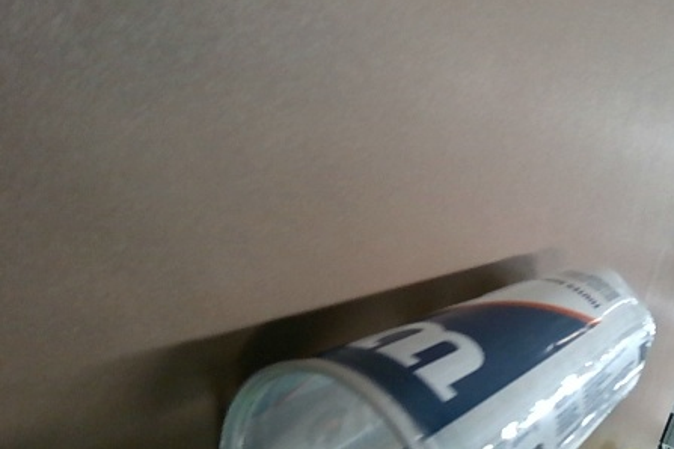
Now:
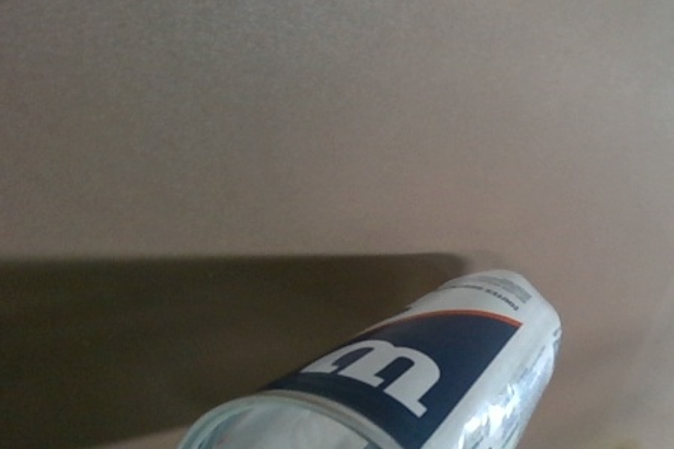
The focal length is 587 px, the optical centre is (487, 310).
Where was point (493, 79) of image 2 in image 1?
[580, 112]
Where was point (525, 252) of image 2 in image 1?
[578, 269]
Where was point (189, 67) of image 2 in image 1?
[408, 127]
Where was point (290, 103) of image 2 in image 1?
[463, 152]
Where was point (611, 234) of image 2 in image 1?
[626, 243]
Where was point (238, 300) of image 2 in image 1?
hidden
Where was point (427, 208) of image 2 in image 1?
[530, 239]
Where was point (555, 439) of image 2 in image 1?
hidden
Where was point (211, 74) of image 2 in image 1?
[421, 132]
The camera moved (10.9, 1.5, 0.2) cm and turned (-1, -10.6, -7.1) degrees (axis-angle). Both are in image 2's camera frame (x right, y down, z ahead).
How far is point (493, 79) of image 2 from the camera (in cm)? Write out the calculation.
Match in image 1: (580, 112)
Lens distortion: small
Without the rotation = (580, 112) rotated by (1, 10.6, 7.1) degrees = (723, 111)
Disparity in x = 723 - 493 = 230 px
Pixels from centre = 723 - 487 = 236 px
Depth = (focal length · move right - pixels from centre · move ahead) / disparity = (587 · 10.9 - 236 · 0.2) / 230 = (6398.3 - 47.2) / 230 = 6351.1 / 230 = 27.6 cm
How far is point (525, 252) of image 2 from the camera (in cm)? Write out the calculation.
Match in image 1: (578, 269)
Lens distortion: small
Without the rotation = (578, 269) rotated by (1, 10.6, 7.1) degrees = (699, 276)
Disparity in x = 699 - 525 = 174 px
Pixels from centre = 699 - 487 = 212 px
Depth = (focal length · move right - pixels from centre · move ahead) / disparity = (587 · 10.9 - 212 · 0.2) / 174 = (6398.3 - 42.4) / 174 = 6355.9 / 174 = 36.5 cm
